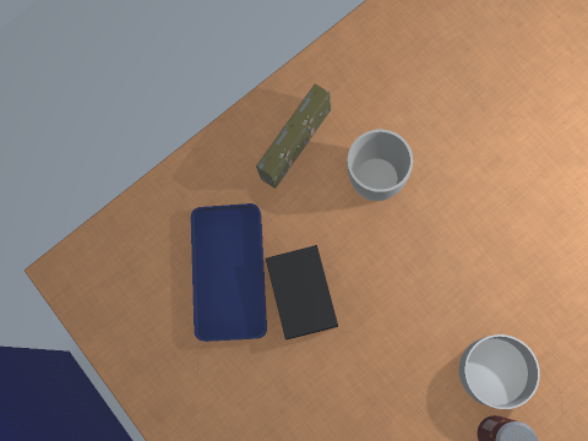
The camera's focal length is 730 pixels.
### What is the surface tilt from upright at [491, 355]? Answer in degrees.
90

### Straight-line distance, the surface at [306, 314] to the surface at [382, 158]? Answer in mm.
274

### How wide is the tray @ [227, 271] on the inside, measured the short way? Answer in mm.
103

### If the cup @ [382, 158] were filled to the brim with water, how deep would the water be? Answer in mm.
101

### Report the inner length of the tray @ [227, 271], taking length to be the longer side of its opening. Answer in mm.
201

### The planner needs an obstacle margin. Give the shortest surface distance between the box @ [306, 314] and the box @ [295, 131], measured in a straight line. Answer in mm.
109

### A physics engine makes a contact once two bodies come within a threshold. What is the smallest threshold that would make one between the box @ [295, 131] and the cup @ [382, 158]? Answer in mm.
76

